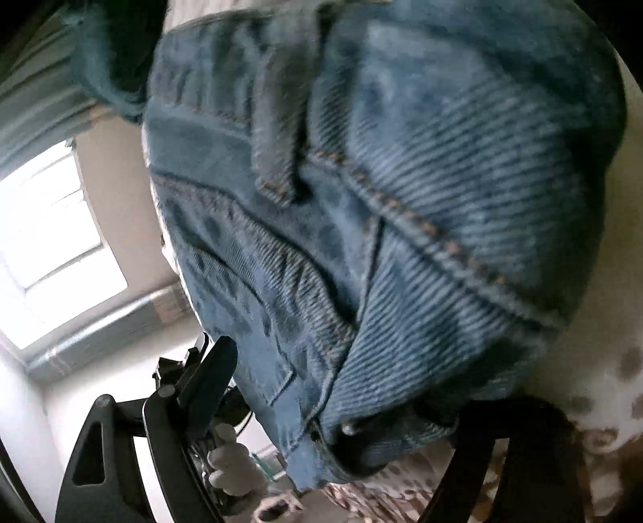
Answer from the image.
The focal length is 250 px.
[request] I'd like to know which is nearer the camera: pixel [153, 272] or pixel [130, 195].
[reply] pixel [130, 195]
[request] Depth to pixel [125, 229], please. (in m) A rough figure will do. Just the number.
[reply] 1.5
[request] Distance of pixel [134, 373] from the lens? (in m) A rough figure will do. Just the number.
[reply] 1.9
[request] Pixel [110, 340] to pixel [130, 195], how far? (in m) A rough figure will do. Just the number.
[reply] 1.5
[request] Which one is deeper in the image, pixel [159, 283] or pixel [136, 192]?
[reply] pixel [159, 283]
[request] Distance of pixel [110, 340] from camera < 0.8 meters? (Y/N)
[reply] N
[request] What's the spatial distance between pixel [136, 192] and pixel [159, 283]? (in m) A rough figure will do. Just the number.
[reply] 1.0
